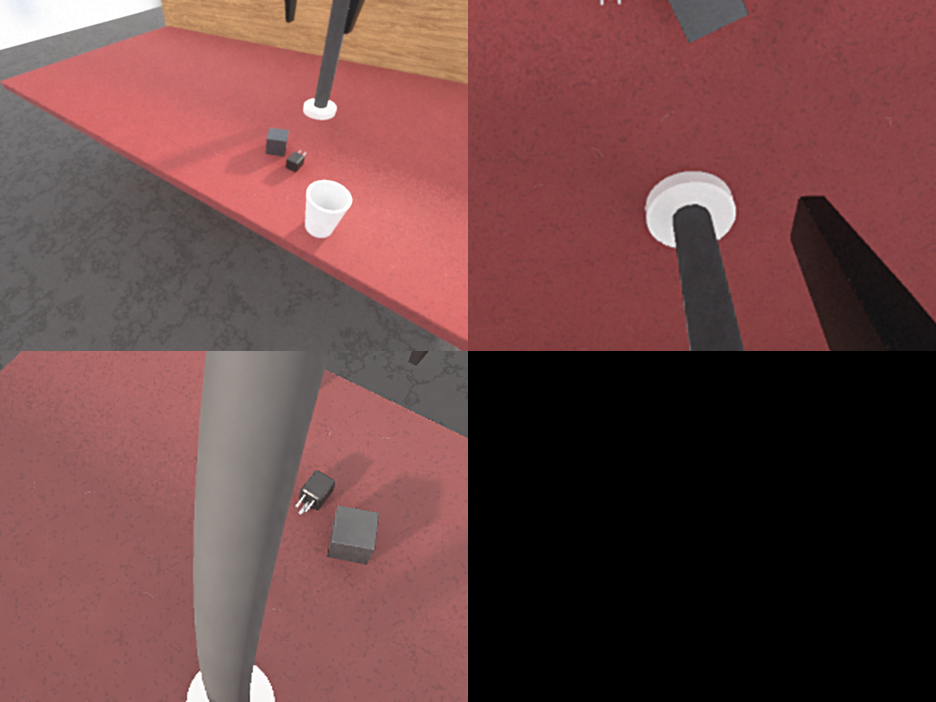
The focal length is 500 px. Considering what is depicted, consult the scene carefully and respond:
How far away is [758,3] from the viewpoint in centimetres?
39.8

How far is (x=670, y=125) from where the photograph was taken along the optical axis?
0.456 m

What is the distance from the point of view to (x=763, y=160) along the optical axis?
49.7 centimetres

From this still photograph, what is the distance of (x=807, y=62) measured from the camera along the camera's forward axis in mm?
439

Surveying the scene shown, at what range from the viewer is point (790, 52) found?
16.93 inches
